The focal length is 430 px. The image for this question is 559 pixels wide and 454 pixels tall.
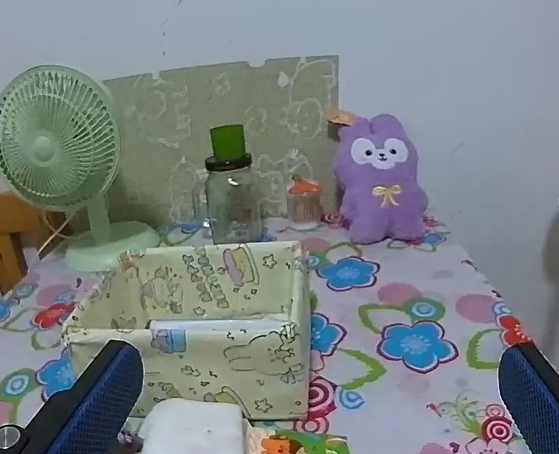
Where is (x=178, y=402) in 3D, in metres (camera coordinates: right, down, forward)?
(-0.079, 0.132, 0.302)

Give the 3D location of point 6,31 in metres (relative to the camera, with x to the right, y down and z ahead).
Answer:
(-0.557, -0.384, 0.667)

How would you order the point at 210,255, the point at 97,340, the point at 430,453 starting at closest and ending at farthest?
the point at 430,453 < the point at 97,340 < the point at 210,255

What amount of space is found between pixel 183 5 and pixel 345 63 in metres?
0.30

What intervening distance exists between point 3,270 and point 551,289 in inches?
49.28

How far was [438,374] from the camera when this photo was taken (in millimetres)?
360

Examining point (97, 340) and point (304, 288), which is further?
point (304, 288)

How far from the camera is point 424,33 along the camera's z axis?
2.179ft

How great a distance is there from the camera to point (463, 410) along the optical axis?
312mm

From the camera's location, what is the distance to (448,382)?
0.35 metres

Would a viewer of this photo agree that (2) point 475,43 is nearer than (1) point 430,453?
No

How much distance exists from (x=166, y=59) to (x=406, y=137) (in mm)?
437

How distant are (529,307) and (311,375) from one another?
0.72 m

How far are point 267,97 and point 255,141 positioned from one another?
0.08 metres

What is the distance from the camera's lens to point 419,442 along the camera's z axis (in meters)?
0.29

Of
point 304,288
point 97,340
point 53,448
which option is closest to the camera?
point 53,448

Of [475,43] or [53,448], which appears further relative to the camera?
[475,43]

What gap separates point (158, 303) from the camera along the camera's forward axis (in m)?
0.46

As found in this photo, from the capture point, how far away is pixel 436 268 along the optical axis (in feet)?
1.79

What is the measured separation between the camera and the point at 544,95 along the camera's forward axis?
0.69 meters

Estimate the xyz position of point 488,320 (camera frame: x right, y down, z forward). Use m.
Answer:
(0.227, 0.103, 0.422)

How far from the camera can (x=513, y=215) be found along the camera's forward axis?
777 millimetres

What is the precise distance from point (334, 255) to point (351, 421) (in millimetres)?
317
